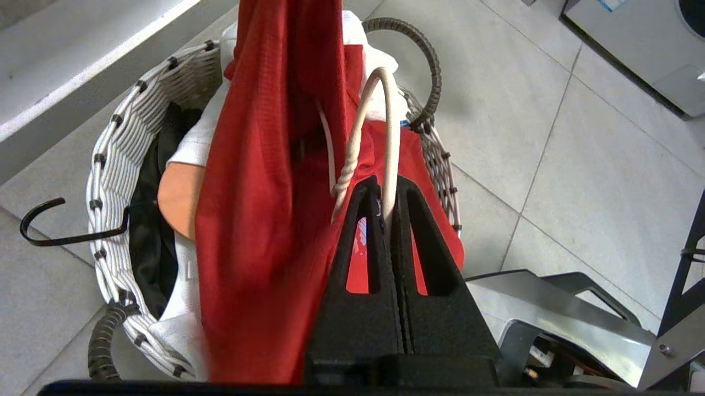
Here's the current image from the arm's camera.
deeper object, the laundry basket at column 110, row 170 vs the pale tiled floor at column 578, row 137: the pale tiled floor
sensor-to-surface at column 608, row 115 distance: 1.14 meters
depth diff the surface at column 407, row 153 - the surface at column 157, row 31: -0.28 meters
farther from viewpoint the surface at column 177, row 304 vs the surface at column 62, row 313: the surface at column 62, row 313
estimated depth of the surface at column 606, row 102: 1.16 meters
